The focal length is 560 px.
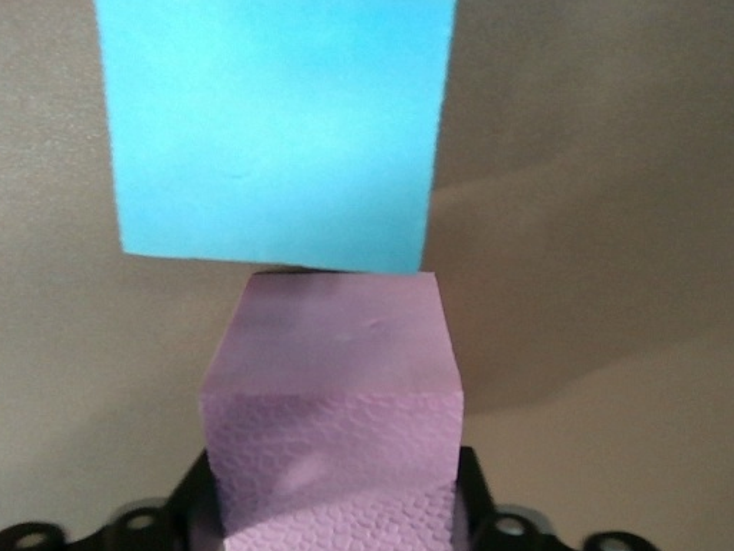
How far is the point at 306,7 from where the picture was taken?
0.09m

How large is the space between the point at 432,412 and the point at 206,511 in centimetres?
5.9

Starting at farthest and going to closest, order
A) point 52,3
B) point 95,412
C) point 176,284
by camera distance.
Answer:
point 95,412 → point 176,284 → point 52,3

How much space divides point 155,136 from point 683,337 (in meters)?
0.17

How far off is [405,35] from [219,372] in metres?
0.08

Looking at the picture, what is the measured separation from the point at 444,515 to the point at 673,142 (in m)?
0.12

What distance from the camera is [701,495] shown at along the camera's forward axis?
0.21 m

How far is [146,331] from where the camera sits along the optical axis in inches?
7.40

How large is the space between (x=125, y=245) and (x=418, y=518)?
92 millimetres

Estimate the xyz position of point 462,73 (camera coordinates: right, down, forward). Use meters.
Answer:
(0.026, -0.055, 0.150)

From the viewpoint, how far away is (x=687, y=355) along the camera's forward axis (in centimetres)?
18.5

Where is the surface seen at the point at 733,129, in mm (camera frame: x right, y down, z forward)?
(103, -41, 154)

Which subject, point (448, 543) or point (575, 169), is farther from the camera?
point (575, 169)

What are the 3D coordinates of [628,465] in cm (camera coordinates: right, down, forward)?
(9.9, 7.2, 20.6)

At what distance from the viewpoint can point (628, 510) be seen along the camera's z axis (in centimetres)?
21.5

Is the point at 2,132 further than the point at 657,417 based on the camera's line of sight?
No

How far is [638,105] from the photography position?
5.99 inches

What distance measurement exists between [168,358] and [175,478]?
0.06 meters

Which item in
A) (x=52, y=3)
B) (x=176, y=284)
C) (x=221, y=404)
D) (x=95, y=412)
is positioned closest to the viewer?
(x=221, y=404)

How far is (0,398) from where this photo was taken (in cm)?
20.2

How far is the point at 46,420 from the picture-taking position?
8.08 inches

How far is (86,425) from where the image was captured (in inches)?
8.10
